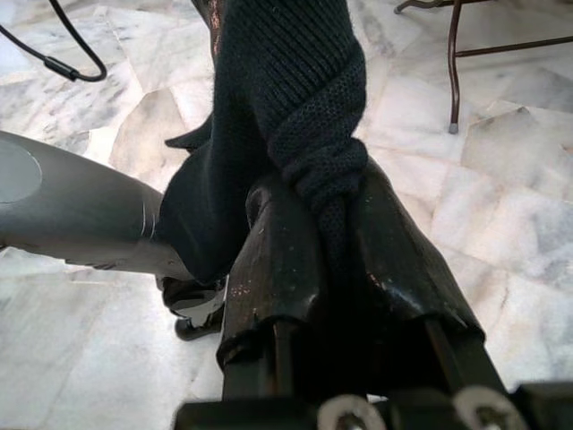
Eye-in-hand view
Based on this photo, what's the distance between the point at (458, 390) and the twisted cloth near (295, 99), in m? ~0.060 meters
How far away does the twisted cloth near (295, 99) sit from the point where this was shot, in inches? Close to 2.6 inches.
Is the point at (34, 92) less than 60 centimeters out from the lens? nope
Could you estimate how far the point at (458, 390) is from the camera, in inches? Its depth is about 2.5 inches.
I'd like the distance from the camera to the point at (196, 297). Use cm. Roughly 45.0 centimeters.
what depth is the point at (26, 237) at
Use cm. Somewhere near 24.0 centimeters.
